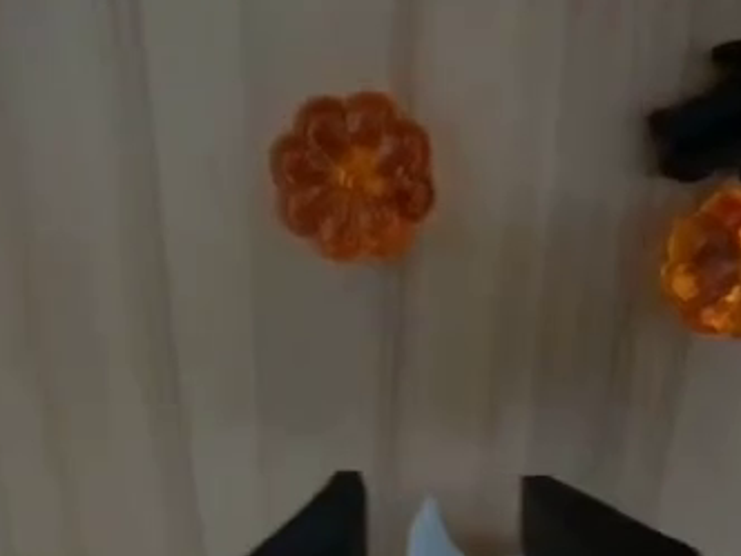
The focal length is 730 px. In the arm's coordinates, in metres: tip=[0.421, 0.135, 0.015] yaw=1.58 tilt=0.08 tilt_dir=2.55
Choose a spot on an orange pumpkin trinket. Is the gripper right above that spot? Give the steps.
Orange pumpkin trinket: pixel (351, 164)
Where the gripper would land: (454, 473)
Gap right in the picture ~ -0.016 m
Gap up in the picture ~ 0.051 m
Picture right, in the arm's axes = (cos(yaw), sin(yaw)) = (cos(1.58), sin(1.58)) = (-0.009, 1.000)
Picture up, in the arm's axes = (-sin(yaw), cos(yaw)) = (-1.000, -0.009)
Move = gap right * picture right + gap up * picture up = -0.016 * (-0.009, 1.000) + 0.051 * (-1.000, -0.009) = (-0.051, -0.016) m
Target = tip + move = (0.421, 0.135) + (-0.051, -0.016) = (0.370, 0.119) m
Distance to move = sqrt((-0.051)**2 + (-0.016)**2) = 0.053 m
Lined up (within 0.02 m)? 0.053 >= 0.02, so no
